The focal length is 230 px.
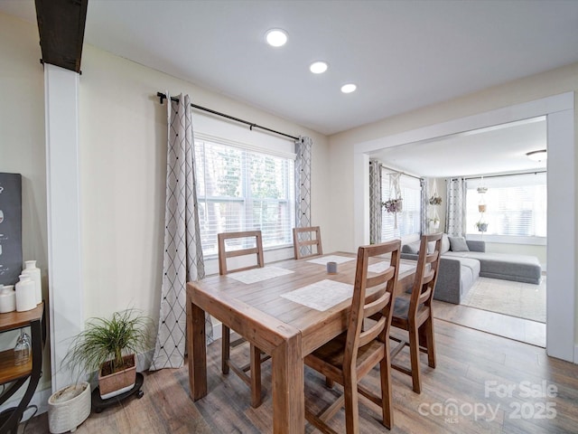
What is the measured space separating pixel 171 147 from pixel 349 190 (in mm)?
2482

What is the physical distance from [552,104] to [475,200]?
18.7 ft

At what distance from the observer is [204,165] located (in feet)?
7.68

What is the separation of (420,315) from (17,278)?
2759 mm

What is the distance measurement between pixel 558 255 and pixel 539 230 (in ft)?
17.7

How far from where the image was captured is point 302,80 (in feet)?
7.11

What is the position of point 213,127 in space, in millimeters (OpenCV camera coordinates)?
(-784, -934, 2377)

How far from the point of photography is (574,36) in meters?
1.63

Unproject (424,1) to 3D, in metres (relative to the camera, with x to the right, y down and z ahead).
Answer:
(0.79, -1.26, 1.33)

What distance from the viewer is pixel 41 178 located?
1549mm

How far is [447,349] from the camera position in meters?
2.17

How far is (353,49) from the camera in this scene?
5.73ft

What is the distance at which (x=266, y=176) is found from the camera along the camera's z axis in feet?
9.61

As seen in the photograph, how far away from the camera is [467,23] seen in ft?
4.91

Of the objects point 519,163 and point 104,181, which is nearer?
point 104,181

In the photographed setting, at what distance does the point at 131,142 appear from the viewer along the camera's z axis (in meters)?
1.90

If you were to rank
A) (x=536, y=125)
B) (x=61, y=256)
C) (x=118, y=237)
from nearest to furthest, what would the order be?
(x=61, y=256)
(x=118, y=237)
(x=536, y=125)

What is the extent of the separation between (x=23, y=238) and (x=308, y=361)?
1973mm

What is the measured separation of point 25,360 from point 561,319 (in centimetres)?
393

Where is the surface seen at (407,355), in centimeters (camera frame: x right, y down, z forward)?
(108, 126, 209)

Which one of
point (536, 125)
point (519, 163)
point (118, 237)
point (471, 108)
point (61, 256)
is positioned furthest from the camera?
point (519, 163)

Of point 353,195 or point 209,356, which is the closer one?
point 209,356

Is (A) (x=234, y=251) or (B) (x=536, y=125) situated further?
(B) (x=536, y=125)
